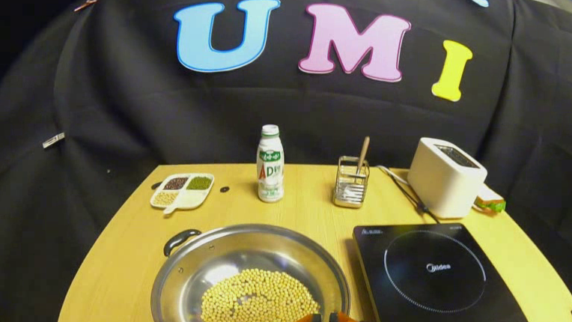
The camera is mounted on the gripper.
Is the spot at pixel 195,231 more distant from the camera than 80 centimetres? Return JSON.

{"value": false}

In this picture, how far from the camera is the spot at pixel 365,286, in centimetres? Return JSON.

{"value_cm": 33}

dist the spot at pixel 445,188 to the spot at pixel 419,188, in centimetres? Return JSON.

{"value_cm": 12}

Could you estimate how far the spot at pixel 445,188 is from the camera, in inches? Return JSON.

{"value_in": 18}

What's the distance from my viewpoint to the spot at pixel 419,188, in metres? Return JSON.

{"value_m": 0.59}

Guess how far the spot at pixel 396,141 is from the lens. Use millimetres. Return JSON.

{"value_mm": 811}

